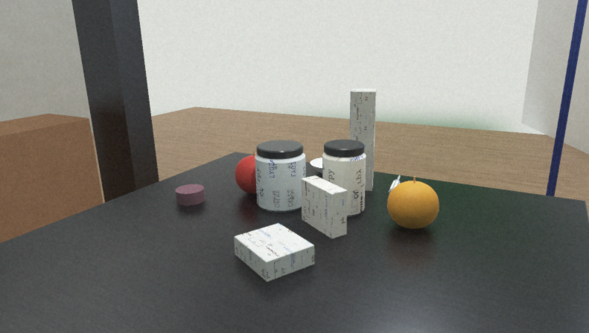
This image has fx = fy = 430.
depth to the jar located at column 279, row 175: 725 mm
the box located at column 274, row 251 range from camera: 556 mm
true distance pixel column 514, row 309 to pixel column 261, row 308: 281 mm
farthest of pixel column 260, row 191 and pixel column 313, row 171: pixel column 313, row 171
the cylinder located at column 190, row 194 range from camera: 787 mm
line length pixel column 343, row 186 to the jar located at column 279, row 175: 109 mm
the cylinder located at column 190, row 194–the box located at column 274, row 251 distance: 290 mm
